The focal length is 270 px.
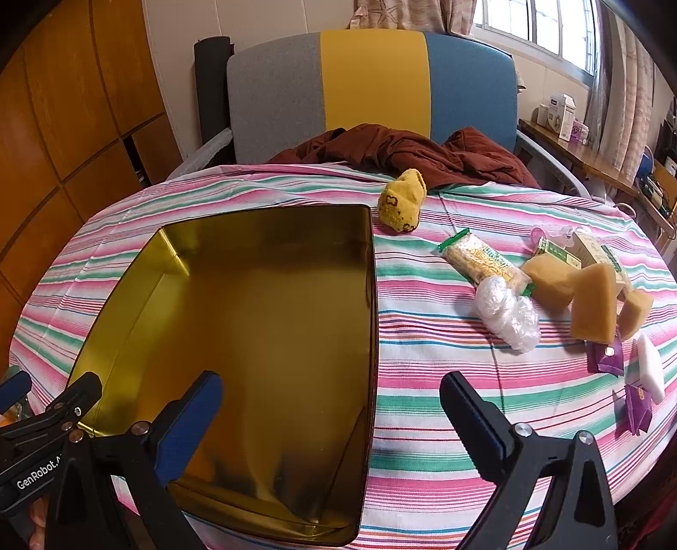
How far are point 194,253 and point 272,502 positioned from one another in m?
0.303

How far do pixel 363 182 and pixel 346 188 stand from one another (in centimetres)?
3.5

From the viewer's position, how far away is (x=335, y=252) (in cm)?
29.0

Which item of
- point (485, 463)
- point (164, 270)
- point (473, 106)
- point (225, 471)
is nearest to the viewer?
point (485, 463)

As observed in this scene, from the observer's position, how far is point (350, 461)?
0.147 metres

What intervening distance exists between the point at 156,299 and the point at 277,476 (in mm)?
245

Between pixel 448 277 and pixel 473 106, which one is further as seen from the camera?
pixel 473 106

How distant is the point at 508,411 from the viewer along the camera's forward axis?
0.504 feet

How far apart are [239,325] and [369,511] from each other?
19.2cm

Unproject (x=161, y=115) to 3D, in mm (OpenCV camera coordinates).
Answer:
(-904, -861, 960)

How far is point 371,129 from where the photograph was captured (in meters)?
0.430

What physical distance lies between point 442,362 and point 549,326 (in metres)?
0.140

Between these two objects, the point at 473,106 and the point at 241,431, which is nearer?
the point at 241,431

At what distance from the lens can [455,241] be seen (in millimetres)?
268

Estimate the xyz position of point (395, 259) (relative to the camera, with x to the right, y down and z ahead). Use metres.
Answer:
(0.060, -0.017, 0.274)

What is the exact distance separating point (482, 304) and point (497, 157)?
55.5 centimetres

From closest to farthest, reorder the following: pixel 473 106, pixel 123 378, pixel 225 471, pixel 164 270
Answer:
pixel 225 471, pixel 123 378, pixel 164 270, pixel 473 106

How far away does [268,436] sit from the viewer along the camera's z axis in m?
0.162

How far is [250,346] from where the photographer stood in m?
0.217

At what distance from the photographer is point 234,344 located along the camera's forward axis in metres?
0.219

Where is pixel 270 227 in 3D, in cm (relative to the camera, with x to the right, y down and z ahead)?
(-7.7, -5.5, 29.1)

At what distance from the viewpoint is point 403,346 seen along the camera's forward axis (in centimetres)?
20.5

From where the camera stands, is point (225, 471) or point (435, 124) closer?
point (225, 471)
